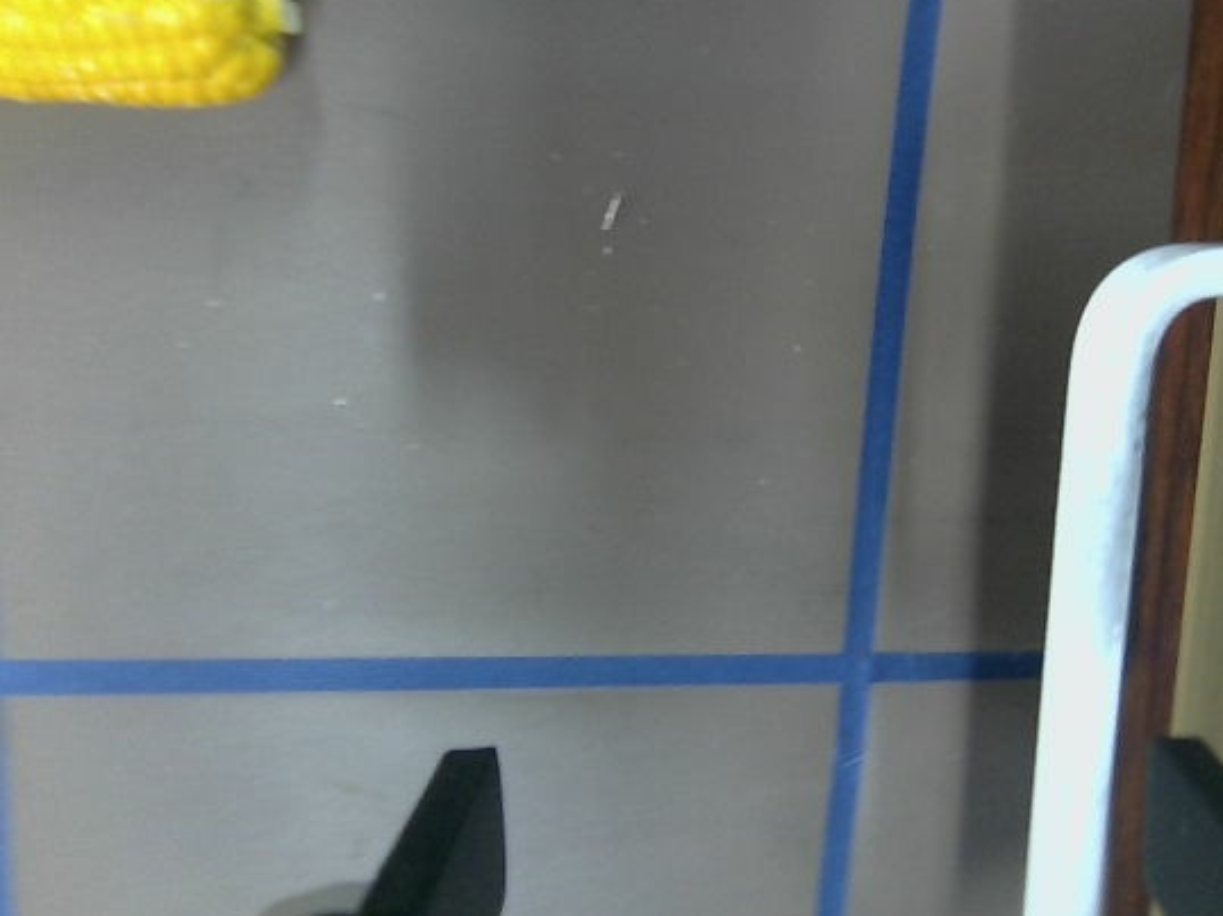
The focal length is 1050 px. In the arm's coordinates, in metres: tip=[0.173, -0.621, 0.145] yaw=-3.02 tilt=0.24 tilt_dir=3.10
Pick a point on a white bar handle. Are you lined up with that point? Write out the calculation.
White bar handle: at (1133, 305)
Where the gripper would land: (655, 508)
Error right in the picture: about 0.053 m
Error up in the picture: about 0.068 m
Picture right, in the arm's axes = (cos(yaw), sin(yaw)) = (cos(-3.02), sin(-3.02)) = (-0.993, -0.121)
Picture up, in the arm's axes = (-sin(yaw), cos(yaw)) = (0.121, -0.993)
Move = error right * picture right + error up * picture up = 0.053 * (-0.993, -0.121) + 0.068 * (0.121, -0.993) = (-0.044, -0.074) m
New position = tip + move = (0.173, -0.621) + (-0.044, -0.074) = (0.129, -0.695) m
Distance to move = sqrt((-0.044)^2 + (-0.074)^2) = 0.086 m
Lined up (within 0.02 m)? 0.086 >= 0.02, so no
